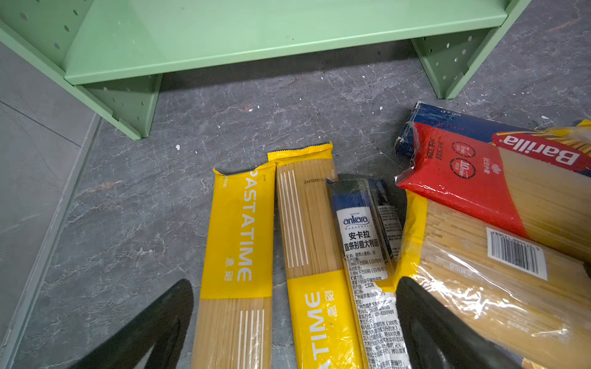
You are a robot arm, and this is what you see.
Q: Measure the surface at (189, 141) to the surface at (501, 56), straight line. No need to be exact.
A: About 55 cm.
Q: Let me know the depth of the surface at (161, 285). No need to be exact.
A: About 26 cm.
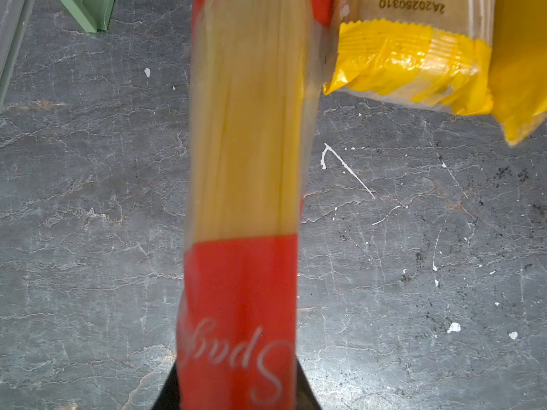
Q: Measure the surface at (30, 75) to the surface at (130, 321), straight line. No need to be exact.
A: About 27 cm.
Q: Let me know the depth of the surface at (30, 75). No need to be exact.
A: About 24 cm.
